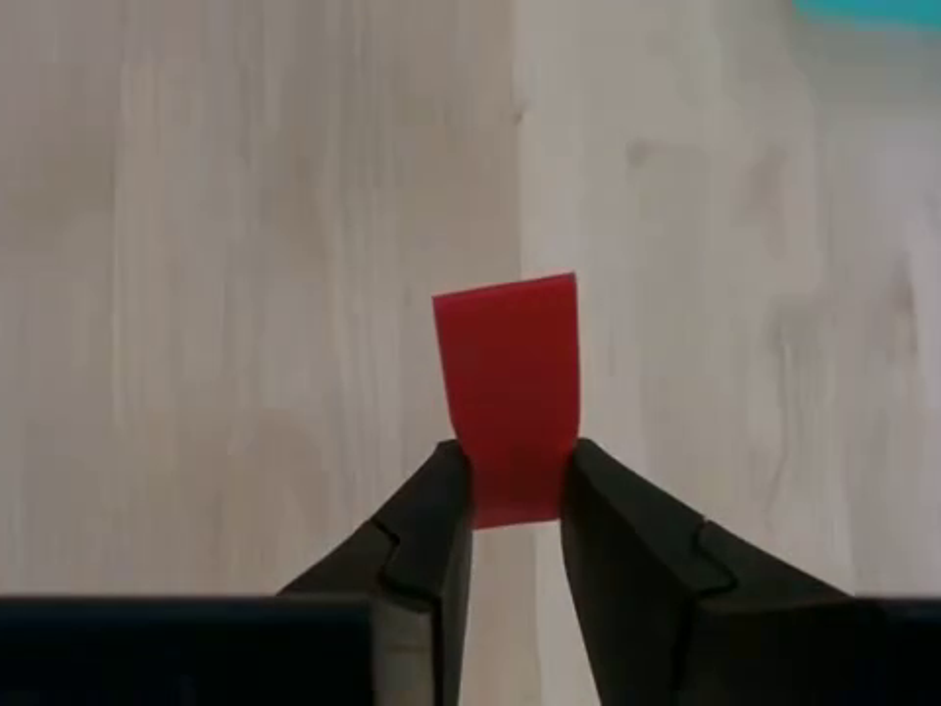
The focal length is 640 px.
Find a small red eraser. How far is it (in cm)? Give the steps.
Position in the image: (504, 383)
Edges: (450, 412), (580, 394)
Apparent size = sqrt((580 - 450)^2 + (412 - 394)^2) = 131 px
Physical size ≈ 2.0 cm
Distance = focal length * physical size / apparent size = 640 * 2.0 / 131 = 9.8 cm
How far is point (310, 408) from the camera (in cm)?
21.1
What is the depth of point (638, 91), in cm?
25.6
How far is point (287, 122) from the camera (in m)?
0.219
